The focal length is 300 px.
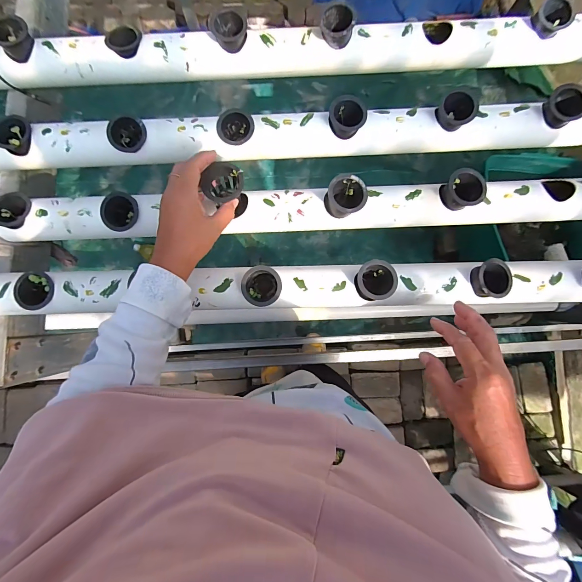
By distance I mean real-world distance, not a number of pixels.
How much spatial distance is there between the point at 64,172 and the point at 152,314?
1514mm

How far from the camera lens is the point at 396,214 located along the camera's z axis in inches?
16.69

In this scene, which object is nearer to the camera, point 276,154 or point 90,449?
point 90,449

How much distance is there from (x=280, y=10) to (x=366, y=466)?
6.709 feet

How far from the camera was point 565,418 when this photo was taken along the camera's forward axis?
1410 mm

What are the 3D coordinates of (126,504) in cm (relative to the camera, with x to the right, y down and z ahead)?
(-10.7, 13.9, 19.7)

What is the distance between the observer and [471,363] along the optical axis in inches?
11.67

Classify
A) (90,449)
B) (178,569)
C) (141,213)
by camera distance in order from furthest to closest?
(141,213)
(90,449)
(178,569)

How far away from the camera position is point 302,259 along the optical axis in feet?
4.596

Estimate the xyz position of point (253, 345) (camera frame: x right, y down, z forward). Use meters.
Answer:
(-0.145, 0.209, 1.166)

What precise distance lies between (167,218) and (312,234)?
114.0 centimetres

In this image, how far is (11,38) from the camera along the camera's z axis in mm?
431

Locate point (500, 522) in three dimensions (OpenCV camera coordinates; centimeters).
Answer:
(18.9, 20.8, 27.1)

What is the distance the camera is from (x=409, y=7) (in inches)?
63.42

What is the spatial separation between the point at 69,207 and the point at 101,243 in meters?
1.167

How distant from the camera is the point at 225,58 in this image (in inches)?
17.42

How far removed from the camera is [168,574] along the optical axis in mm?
147

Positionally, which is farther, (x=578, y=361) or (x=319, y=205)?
(x=578, y=361)

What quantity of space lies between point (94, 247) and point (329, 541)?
5.210ft

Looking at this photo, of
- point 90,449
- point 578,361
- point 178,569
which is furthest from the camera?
point 578,361

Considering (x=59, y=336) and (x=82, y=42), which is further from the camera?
(x=59, y=336)

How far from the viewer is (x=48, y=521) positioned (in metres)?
0.189

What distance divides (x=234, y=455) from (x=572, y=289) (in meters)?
0.477
